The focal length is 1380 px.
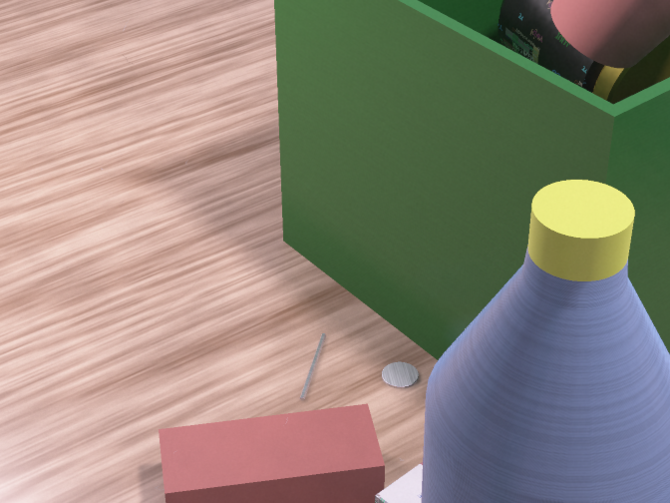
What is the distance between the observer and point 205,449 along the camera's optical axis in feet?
2.365

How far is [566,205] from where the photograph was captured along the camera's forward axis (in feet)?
1.354

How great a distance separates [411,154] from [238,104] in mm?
326

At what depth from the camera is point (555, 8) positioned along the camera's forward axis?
2.613ft

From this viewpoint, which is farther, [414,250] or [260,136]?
[260,136]

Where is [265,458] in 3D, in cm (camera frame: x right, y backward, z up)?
(-3.6, -71.6, -10.7)

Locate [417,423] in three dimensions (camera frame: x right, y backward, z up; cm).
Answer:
(4.6, -78.1, -9.7)

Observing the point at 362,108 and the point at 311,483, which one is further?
the point at 362,108

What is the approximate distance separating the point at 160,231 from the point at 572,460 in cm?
54.8

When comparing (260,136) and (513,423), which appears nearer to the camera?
(513,423)

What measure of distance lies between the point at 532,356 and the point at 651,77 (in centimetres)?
47.4

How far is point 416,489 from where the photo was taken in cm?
68.6

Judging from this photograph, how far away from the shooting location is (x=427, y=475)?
0.469 meters

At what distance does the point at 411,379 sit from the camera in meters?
0.807

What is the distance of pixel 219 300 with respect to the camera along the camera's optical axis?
870mm

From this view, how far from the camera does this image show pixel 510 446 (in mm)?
426

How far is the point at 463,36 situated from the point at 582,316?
30.0 cm
